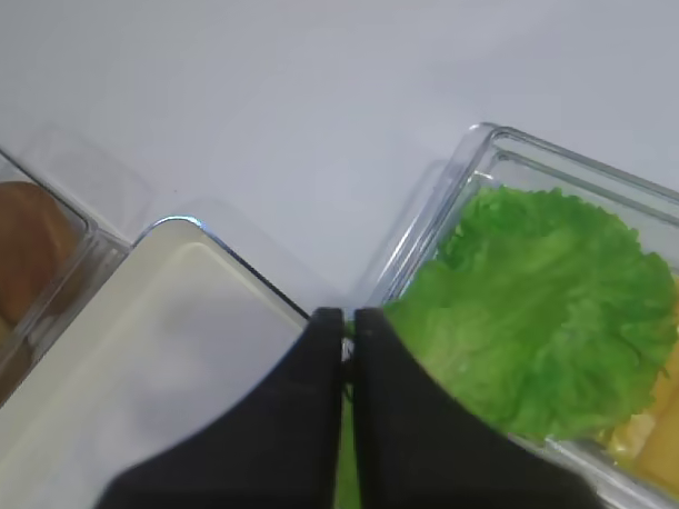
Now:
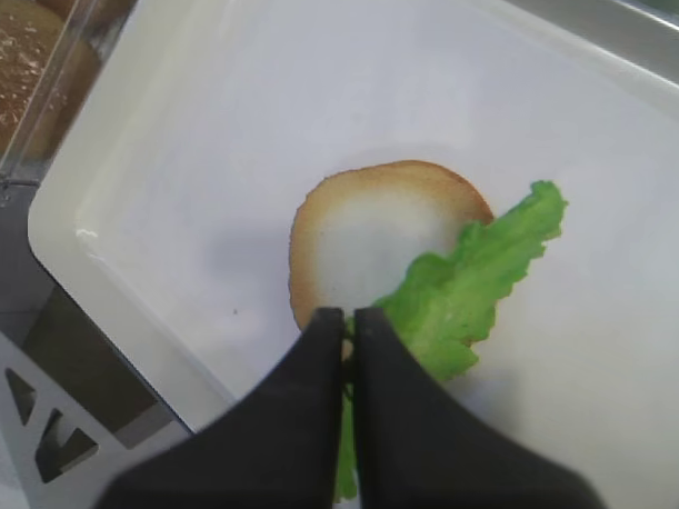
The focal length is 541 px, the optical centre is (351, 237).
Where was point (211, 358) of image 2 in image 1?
out of view
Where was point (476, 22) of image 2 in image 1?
hidden
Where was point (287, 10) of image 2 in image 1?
[199, 343]
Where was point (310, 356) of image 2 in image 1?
on the gripper
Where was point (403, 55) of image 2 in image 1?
hidden
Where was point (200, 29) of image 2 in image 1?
[124, 341]
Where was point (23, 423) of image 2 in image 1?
out of view
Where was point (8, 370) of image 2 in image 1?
out of view
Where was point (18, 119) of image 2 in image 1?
out of view
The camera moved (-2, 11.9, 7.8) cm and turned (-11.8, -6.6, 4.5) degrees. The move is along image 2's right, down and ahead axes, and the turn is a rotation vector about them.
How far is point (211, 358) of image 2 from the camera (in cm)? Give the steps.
In image 1: out of view, so can't triangulate
Depth by eye ≈ 28.6 cm
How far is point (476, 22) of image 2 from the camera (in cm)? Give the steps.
In image 1: hidden, so can't triangulate
Depth by eye ≈ 24.3 cm
